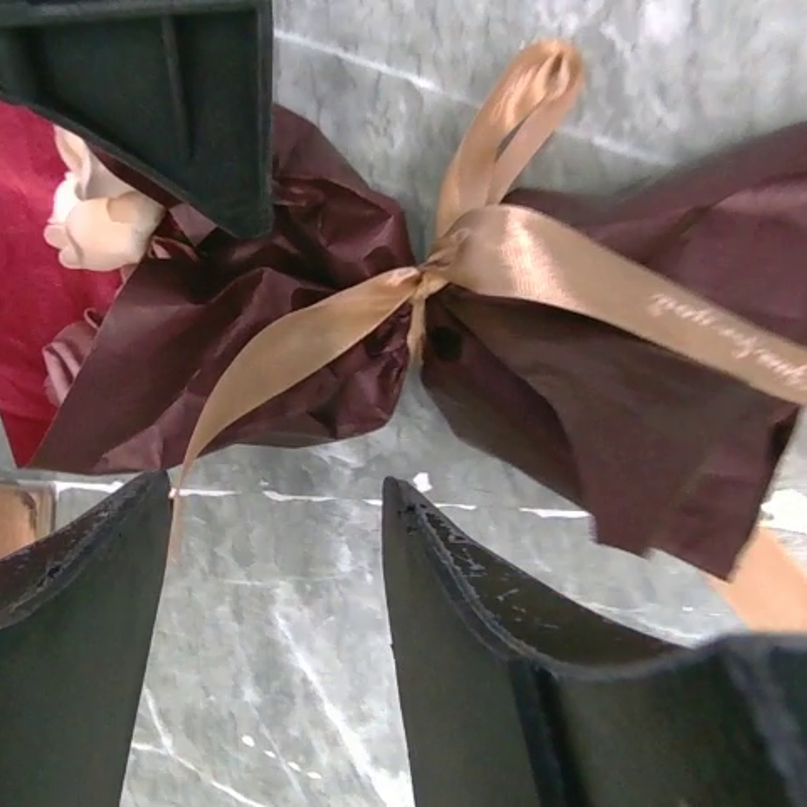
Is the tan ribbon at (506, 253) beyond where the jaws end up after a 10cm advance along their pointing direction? nope
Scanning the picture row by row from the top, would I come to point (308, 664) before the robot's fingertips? nope
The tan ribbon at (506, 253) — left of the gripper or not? nope
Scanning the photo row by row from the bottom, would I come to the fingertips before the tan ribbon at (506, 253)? yep
